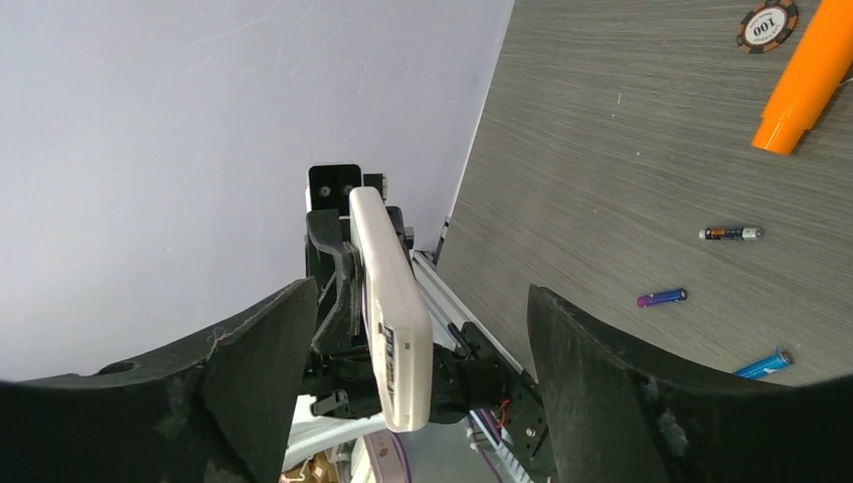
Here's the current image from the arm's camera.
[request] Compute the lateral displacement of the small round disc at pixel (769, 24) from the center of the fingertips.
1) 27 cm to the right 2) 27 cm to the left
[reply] 1) 27 cm to the right
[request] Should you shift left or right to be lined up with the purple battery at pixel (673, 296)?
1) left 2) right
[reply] 2) right
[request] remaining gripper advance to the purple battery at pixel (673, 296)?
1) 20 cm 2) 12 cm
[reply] 2) 12 cm
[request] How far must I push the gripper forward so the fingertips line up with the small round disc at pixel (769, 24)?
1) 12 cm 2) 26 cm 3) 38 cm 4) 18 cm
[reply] 2) 26 cm
